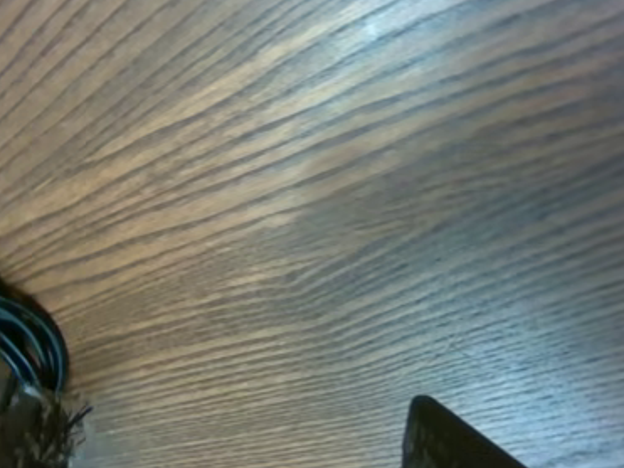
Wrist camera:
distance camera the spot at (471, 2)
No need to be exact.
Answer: About 156 mm.
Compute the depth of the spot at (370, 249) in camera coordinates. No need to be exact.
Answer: About 189 mm.
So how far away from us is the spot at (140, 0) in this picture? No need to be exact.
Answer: About 180 mm.
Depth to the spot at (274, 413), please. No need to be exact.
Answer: About 224 mm.
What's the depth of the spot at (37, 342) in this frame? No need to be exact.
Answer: About 238 mm.
